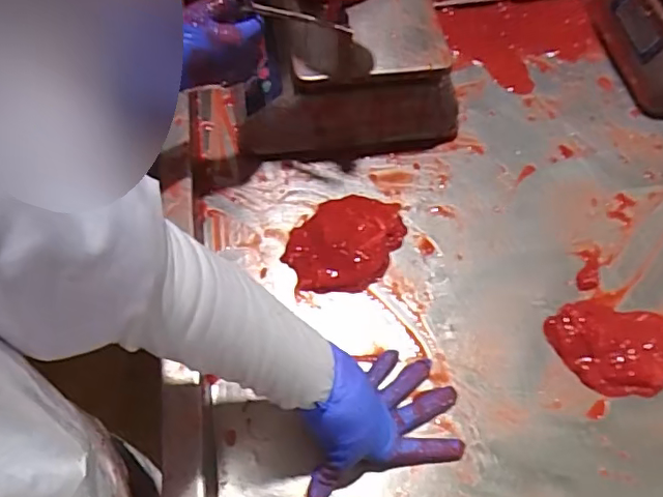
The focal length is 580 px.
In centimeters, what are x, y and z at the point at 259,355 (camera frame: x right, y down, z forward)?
(-5.0, 7.5, 40.8)

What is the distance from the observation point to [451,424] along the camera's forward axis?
594 mm

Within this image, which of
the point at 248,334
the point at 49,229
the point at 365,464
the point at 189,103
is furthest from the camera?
the point at 189,103

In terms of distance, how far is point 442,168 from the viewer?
2.492 feet

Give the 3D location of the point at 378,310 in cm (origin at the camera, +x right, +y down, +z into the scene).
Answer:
(5.4, 7.0, 65.5)

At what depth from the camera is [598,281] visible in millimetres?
682

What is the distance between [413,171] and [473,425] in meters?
0.327

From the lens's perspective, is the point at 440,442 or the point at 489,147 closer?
the point at 440,442

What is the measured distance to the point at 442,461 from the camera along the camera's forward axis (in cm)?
57.4

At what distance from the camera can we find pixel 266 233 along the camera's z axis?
0.698 meters

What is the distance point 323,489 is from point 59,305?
34.6cm

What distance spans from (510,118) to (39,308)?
683 millimetres

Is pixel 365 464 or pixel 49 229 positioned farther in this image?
pixel 365 464

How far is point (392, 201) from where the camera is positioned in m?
0.729

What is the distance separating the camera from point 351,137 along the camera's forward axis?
0.741 metres

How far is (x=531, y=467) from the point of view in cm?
57.5

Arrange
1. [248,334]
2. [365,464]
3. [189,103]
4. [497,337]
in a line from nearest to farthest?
[248,334] < [365,464] < [497,337] < [189,103]

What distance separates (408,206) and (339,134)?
0.127 m

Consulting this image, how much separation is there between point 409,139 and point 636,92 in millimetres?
344

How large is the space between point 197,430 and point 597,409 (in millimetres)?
412

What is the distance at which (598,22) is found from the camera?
2.838 feet

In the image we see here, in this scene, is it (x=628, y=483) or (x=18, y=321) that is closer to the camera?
(x=18, y=321)

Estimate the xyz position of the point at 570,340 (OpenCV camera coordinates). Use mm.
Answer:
(261, 100, 628)
